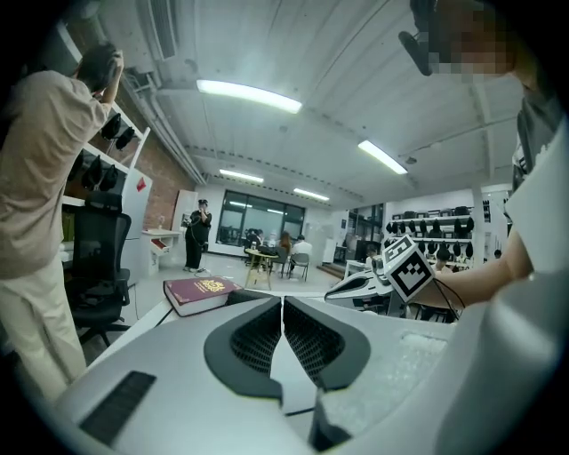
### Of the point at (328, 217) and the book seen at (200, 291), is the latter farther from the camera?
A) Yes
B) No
B

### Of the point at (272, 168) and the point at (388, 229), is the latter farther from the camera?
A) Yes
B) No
B

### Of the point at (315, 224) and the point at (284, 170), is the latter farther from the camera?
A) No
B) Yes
A

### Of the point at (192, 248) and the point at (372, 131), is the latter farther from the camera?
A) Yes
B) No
B

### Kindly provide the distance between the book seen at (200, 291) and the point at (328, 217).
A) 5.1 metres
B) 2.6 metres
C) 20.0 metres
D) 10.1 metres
A

